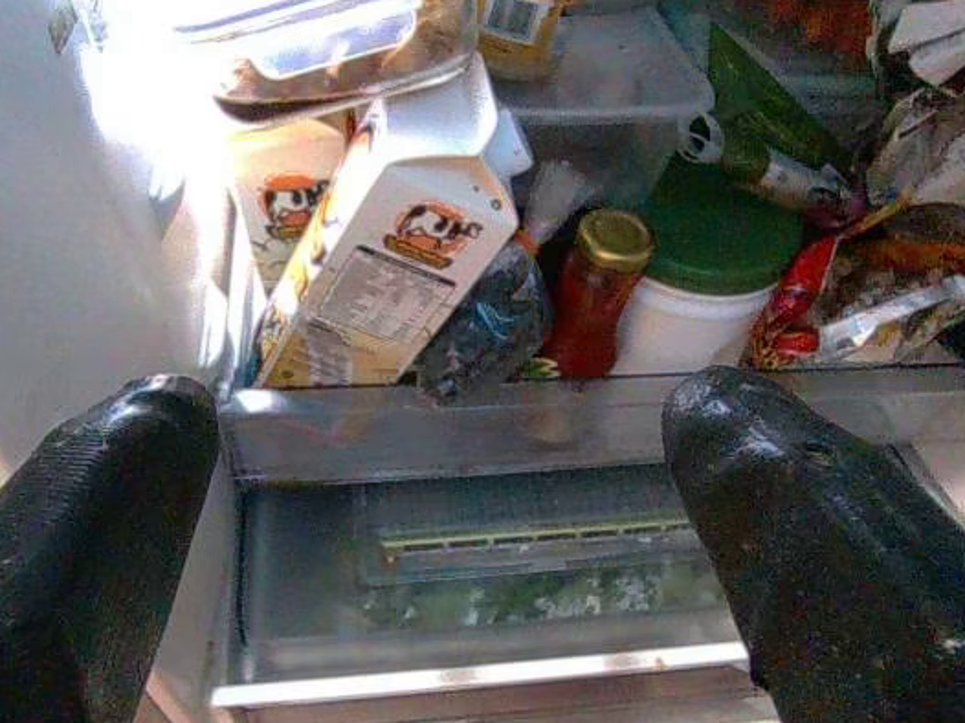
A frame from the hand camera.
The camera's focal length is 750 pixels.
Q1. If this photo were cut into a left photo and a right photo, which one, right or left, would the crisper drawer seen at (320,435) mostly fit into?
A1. Left

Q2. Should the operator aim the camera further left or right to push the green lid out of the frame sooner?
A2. Left

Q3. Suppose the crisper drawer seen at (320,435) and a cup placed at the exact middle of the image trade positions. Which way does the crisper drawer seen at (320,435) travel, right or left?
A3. Right

